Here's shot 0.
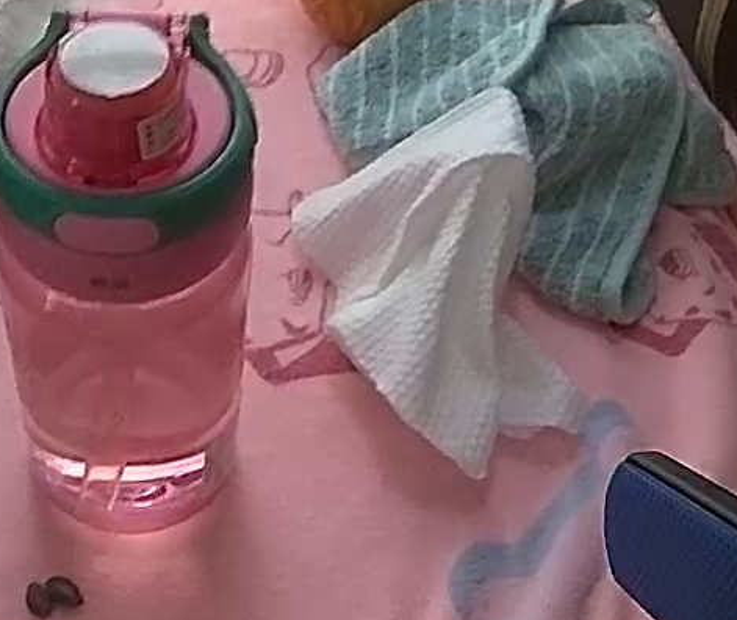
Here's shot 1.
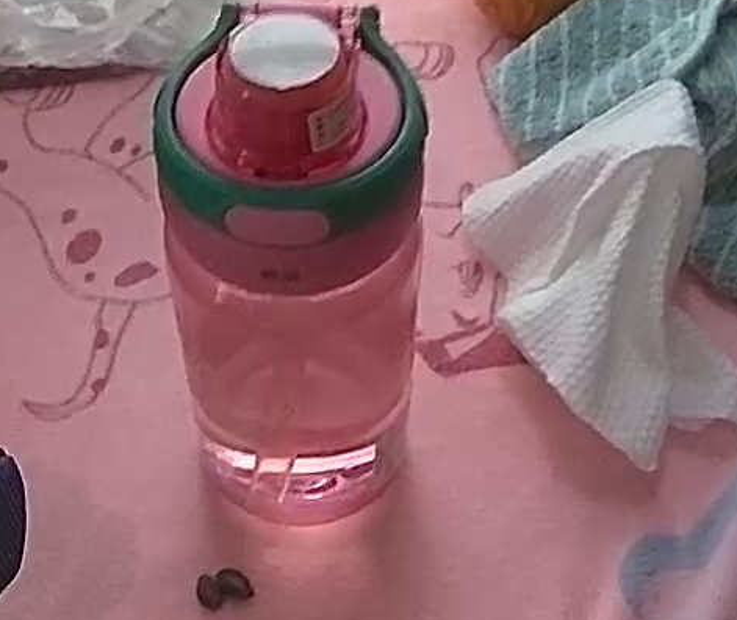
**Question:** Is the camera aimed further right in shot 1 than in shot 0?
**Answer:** no

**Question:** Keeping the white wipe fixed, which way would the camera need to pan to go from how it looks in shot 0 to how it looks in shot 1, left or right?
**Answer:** left

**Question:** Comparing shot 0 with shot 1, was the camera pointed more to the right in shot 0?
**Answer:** yes

